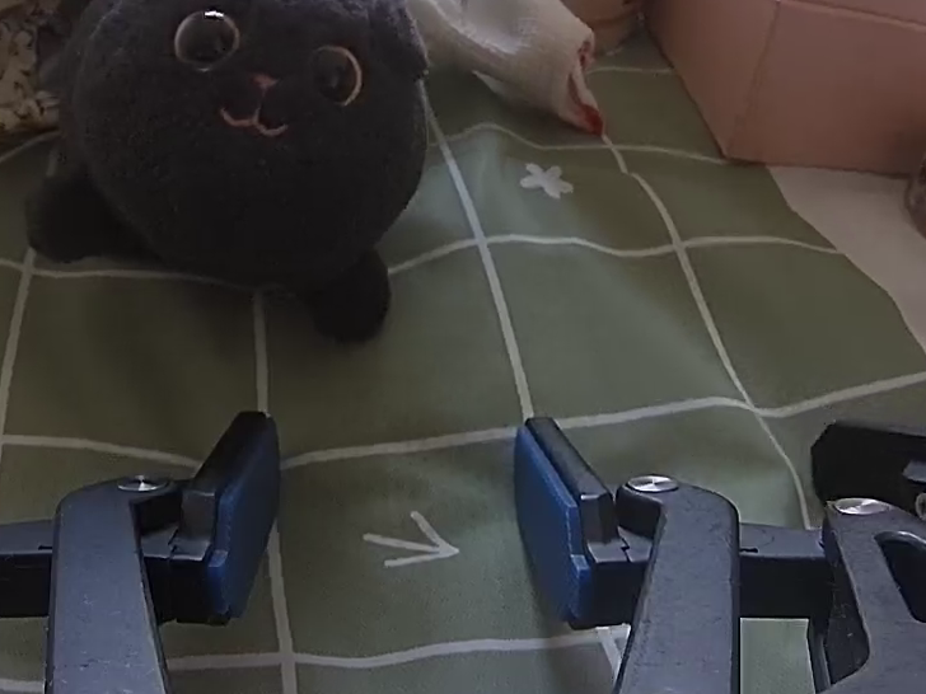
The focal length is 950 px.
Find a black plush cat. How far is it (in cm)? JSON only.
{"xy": [243, 85], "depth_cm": 14.8}
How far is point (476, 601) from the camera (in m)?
0.142
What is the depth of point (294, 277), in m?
0.165
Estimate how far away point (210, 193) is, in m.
0.151
